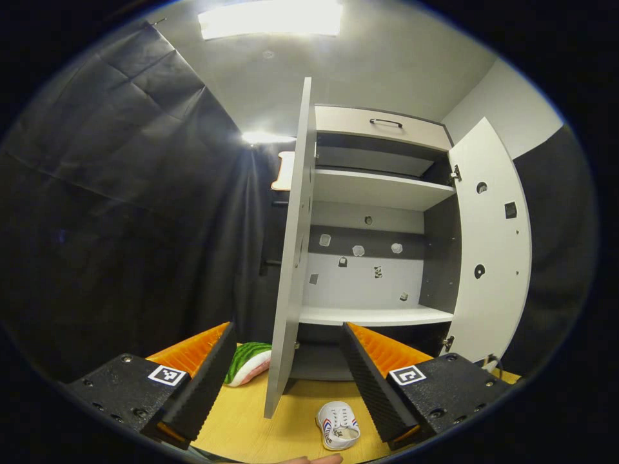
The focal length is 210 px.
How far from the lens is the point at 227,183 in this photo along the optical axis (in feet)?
3.27

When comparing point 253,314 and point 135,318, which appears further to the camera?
point 253,314

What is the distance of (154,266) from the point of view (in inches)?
19.89

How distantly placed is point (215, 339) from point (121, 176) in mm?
548

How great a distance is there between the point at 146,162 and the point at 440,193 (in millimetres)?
918

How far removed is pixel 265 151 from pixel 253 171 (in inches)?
7.34

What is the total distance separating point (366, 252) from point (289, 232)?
0.56 m

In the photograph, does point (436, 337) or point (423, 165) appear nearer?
point (436, 337)

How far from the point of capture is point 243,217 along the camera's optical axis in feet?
3.59

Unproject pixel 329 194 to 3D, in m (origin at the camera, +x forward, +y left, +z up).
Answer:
(0.708, -0.073, 0.147)

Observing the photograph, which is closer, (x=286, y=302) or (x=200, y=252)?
(x=286, y=302)

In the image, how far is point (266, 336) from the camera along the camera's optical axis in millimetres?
959

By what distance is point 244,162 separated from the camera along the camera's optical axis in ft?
3.76

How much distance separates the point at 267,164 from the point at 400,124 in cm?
85.0

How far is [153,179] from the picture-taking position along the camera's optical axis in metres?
0.47

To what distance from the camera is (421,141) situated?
1.789 ft

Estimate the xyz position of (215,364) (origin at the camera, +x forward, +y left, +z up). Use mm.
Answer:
(84, 51, -86)

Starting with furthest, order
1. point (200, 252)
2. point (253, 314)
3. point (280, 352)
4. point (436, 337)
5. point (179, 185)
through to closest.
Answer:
point (253, 314)
point (200, 252)
point (179, 185)
point (436, 337)
point (280, 352)

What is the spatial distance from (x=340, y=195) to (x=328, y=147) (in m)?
0.20

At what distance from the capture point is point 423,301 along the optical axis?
655 mm

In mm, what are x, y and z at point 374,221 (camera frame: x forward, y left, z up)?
(765, -251, 46)

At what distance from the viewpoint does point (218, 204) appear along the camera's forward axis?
0.92 meters

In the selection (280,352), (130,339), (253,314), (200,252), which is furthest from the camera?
(253,314)
